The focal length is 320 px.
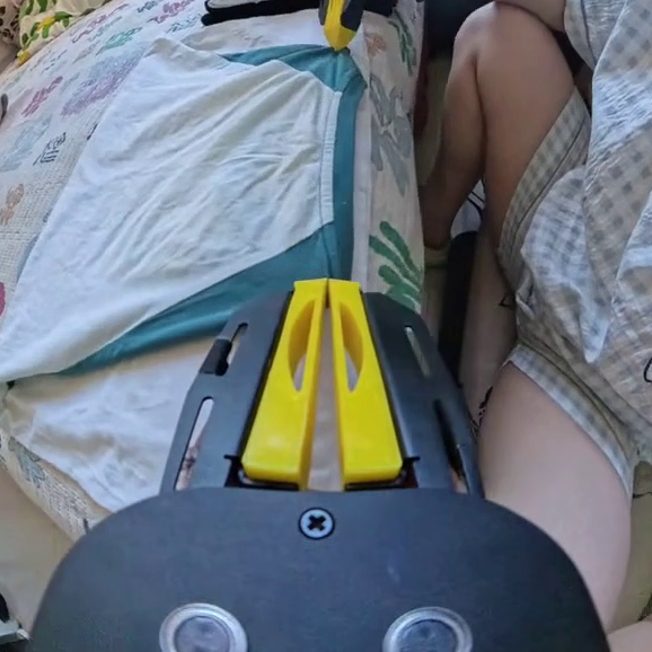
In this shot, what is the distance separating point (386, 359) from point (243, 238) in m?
0.15

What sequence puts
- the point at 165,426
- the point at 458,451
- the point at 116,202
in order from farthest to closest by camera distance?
the point at 116,202, the point at 165,426, the point at 458,451

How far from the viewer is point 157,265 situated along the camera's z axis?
20.8 centimetres

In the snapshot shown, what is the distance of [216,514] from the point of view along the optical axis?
2.03 inches

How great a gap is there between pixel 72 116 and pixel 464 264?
2.467 feet

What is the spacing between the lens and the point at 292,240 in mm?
194

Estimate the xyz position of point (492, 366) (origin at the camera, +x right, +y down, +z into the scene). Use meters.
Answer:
(0.291, 0.078, 0.514)

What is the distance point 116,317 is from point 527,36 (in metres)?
0.59

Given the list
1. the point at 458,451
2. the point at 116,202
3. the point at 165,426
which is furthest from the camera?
the point at 116,202

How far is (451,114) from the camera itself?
1.417 ft

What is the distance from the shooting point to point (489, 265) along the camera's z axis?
557mm

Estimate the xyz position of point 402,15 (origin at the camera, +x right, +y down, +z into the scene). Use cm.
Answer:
(12.5, -48.5, 33.2)

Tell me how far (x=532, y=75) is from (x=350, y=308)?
465mm

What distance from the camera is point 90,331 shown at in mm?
214

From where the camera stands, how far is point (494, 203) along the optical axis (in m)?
0.48

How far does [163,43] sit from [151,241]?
42.6cm

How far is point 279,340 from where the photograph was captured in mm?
97

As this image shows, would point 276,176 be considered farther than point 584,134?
No

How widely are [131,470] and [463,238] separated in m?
0.65

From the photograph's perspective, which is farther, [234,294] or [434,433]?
[234,294]

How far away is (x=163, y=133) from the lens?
0.26 m

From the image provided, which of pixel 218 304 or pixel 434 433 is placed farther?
pixel 218 304

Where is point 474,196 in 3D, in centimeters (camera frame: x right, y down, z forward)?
(33.7, -28.0, 62.1)
